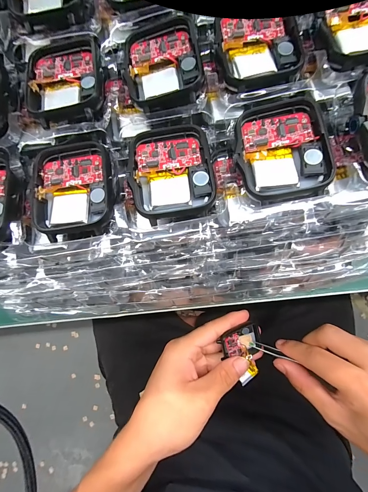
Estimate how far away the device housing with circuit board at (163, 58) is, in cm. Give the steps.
Edges: (163, 20), (163, 111)
Real span ≈ 4.5 cm
Span in the image = 111 - 20 = 91 px
Focal length ≈ 240 px
Depth = focal length * real span / span in the image = 240 * 4.5 / 91 = 11.9 cm
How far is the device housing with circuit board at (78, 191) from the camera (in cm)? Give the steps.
Edges: (73, 143), (73, 239)
Real span ≈ 4.6 cm
Span in the image = 239 - 143 = 96 px
Depth = focal length * real span / span in the image = 240 * 4.6 / 96 = 11.5 cm
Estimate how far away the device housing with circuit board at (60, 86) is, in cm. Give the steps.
Edges: (68, 36), (68, 122)
Real span ≈ 4.3 cm
Span in the image = 122 - 36 = 86 px
Depth = focal length * real span / span in the image = 240 * 4.3 / 86 = 12.0 cm
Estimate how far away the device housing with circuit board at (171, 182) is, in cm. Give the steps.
Edges: (171, 126), (171, 221)
Real span ≈ 4.4 cm
Span in the image = 221 - 126 = 95 px
Depth = focal length * real span / span in the image = 240 * 4.4 / 95 = 11.1 cm
